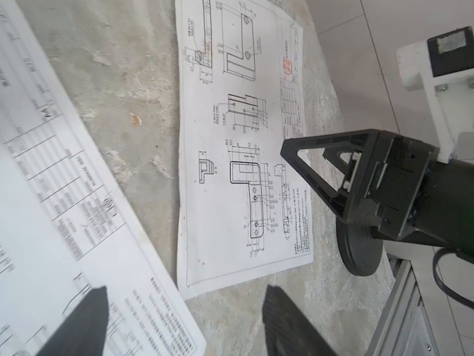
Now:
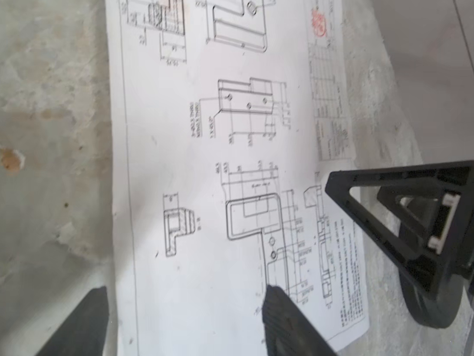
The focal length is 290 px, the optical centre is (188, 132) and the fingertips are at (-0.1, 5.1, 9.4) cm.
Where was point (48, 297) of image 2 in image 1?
[148, 188]
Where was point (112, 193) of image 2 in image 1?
[179, 145]
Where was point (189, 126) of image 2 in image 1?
[212, 117]
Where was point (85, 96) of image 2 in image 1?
[166, 95]
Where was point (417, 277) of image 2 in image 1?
[336, 207]
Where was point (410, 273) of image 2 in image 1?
[332, 205]
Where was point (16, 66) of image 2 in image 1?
[139, 77]
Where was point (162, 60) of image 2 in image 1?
[200, 80]
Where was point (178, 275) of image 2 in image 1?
[205, 194]
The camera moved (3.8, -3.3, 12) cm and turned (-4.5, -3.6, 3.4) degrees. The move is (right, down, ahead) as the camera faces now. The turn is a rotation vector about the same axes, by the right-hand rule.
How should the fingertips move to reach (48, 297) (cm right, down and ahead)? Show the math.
Match in image 1: (148, 188)
Lens distortion: small
Corrected for the turn = (148, 188) rotated by (4.5, 3.6, -3.4) degrees = (169, 166)
Disparity in y = 166 - 297 = -131 px
Pixels from centre = 166 - 132 = 34 px
Depth = (focal length × move down - pixels from centre × move ahead) / disparity = (290 × (-3.3) - 34 × 12) / (-131) = (-957 - 408) / (-131) = -1365 / (-131) = 10.4 cm
Right of the camera ≈ -5.0 cm
Down from the camera ≈ 5.5 cm
Offset = (right, down, depth) - fingertips = (-5.0, 5.5, 10.4) - (-0.1, 5.1, 9.4) = (-4.9, 0.4, 1.0) cm
Would closing now pinch that exact spot? maybe
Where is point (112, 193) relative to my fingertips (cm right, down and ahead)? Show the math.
Match in image 1: (179, 145)
Lens distortion: small
Corrected for the turn = (179, 145) rotated by (4.5, 3.6, -3.4) degrees = (197, 122)
Disparity in x = 197 - 112 = 85 px
Pixels from centre = 197 - 188 = 9 px
Depth = (focal length × move right - pixels from centre × move ahead) / disparity = (290 × 3.8 - 9 × 12) / 85 = (1102 - 108) / 85 = 994 / 85 = 11.7 cm
Right of the camera ≈ -3.1 cm
Down from the camera ≈ 2.3 cm
Offset = (right, down, depth) - fingertips = (-3.1, 2.3, 11.7) - (-0.1, 5.1, 9.4) = (-3.0, -2.8, 2.3) cm
Would closing now pinch that exact spot? no
